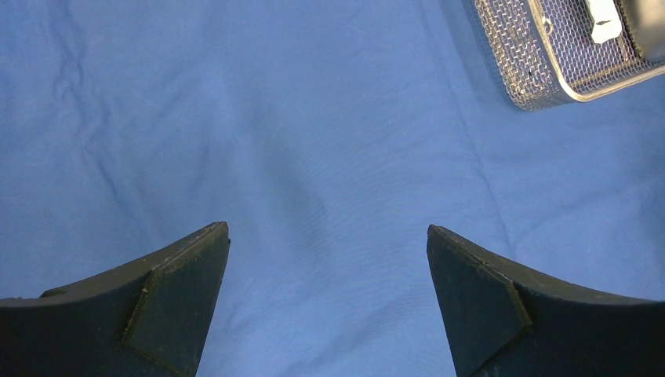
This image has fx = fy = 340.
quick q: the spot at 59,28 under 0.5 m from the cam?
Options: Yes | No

Yes

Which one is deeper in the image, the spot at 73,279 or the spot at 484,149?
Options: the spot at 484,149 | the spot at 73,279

the spot at 484,149

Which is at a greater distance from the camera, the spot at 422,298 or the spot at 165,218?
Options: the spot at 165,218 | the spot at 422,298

the spot at 422,298

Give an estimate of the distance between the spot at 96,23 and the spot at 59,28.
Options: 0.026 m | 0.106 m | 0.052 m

0.026 m

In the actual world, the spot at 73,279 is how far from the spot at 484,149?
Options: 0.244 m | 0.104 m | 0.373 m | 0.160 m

0.373 m

